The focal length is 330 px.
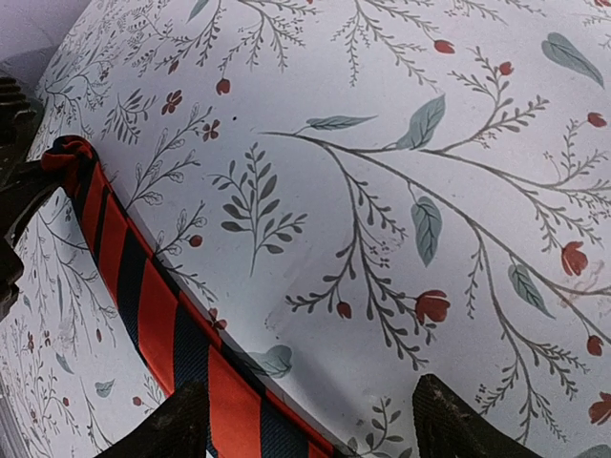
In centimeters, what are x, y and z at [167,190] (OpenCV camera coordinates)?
(-7.2, -1.9, 15.8)

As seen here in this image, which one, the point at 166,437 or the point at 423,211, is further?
the point at 423,211

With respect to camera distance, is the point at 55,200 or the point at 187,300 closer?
the point at 187,300

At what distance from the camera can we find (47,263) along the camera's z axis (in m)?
0.209

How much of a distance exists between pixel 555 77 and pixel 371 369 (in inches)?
5.22

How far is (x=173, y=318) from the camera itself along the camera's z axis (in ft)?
0.433

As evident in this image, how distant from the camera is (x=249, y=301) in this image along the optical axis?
127mm

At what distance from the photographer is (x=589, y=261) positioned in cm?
8.0

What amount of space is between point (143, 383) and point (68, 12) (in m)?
0.573

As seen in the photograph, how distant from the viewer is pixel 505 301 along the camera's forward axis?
9.1 cm

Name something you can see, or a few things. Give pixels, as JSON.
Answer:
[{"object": "tie", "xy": [154, 305]}]

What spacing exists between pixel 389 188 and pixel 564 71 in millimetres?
92

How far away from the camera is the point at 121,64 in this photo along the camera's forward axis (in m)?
0.218

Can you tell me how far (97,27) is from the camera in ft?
0.910

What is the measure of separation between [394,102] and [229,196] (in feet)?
0.263

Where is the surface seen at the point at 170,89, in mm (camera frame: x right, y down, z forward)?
(-84, -85, 177)

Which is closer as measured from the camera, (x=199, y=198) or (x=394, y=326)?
(x=394, y=326)

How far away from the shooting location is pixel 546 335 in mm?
82
